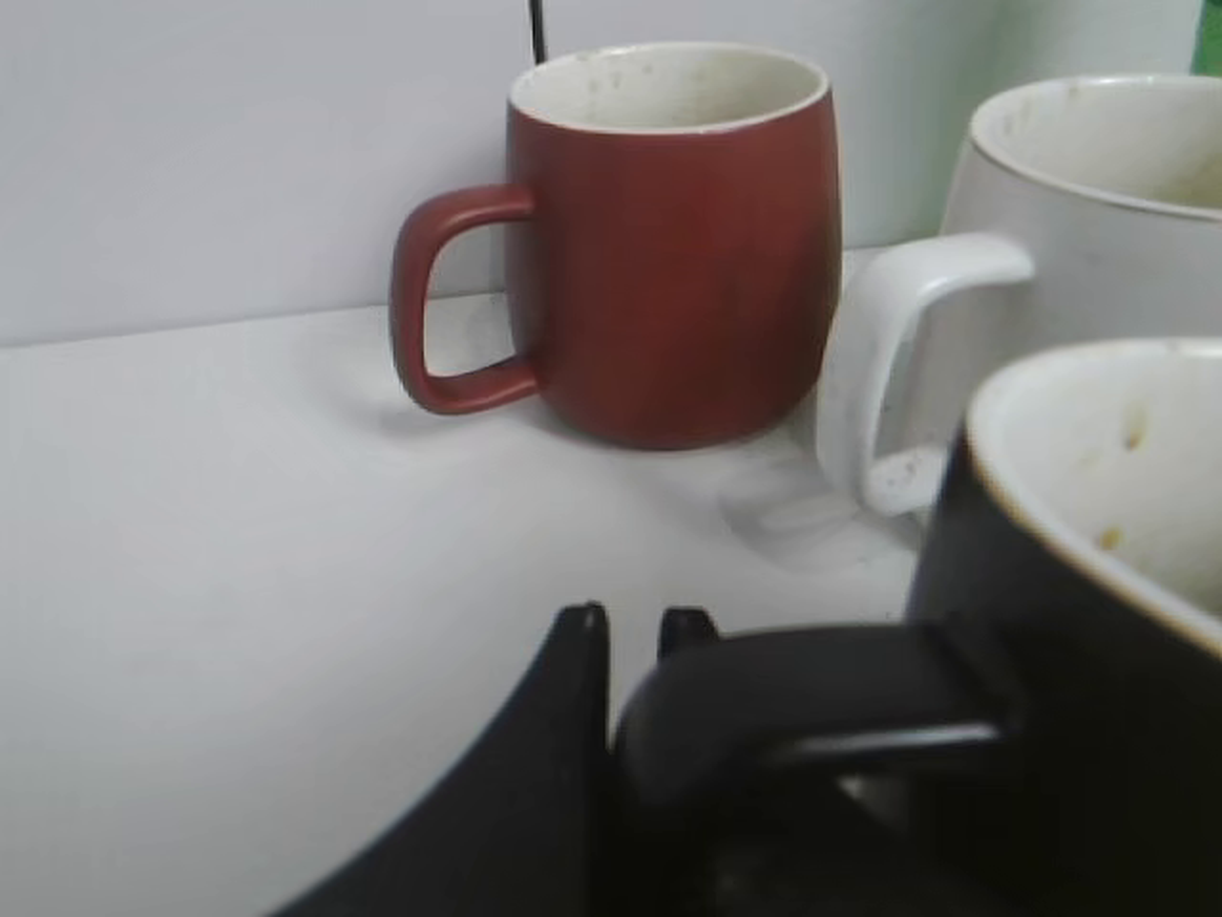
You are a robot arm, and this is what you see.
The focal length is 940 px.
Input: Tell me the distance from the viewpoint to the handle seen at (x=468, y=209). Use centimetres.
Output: Approximately 21.3cm.
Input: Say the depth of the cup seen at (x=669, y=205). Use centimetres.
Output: Depth: 20.3cm.
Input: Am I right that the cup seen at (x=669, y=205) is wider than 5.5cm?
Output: Yes.
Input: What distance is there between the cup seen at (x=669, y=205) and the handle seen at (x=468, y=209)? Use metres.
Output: The distance is about 0.046m.
